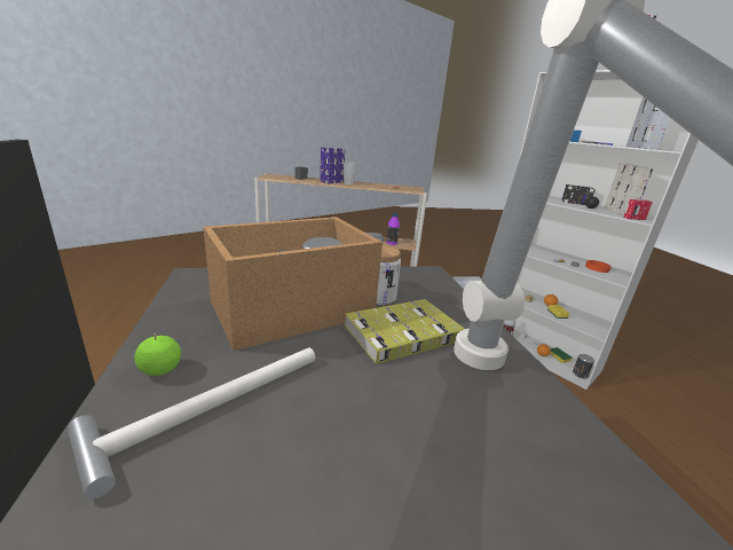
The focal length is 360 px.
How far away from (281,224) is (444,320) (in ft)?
1.340

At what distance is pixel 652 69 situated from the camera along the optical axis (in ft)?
1.191

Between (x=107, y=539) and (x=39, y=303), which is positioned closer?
(x=107, y=539)

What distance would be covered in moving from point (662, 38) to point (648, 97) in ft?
0.176

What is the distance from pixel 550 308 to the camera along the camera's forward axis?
6.319 feet

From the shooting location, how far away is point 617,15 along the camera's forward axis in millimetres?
384

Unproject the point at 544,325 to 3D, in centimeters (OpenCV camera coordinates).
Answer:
(106.6, 30.5, 214.9)

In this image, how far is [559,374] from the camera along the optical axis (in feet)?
6.237

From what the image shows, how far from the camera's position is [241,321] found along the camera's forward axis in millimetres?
620

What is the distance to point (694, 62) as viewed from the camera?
34.1 cm

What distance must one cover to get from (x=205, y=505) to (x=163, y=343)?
25.7 cm

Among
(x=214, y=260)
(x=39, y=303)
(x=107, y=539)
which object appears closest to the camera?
(x=107, y=539)

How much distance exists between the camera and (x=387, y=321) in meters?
0.716

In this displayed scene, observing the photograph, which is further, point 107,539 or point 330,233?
point 330,233

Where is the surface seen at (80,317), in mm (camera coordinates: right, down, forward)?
(-1619, 243, 2034)

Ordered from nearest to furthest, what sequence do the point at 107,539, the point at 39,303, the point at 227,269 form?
1. the point at 107,539
2. the point at 227,269
3. the point at 39,303

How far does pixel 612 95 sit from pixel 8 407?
2.360 meters

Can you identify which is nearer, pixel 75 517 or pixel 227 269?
pixel 75 517

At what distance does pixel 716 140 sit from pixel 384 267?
55.0cm

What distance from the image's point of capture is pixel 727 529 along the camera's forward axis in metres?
1.197

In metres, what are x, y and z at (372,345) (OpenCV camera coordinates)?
(0.011, 0.125, 0.635)

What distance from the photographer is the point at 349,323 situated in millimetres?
719

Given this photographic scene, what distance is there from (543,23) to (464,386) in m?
0.522
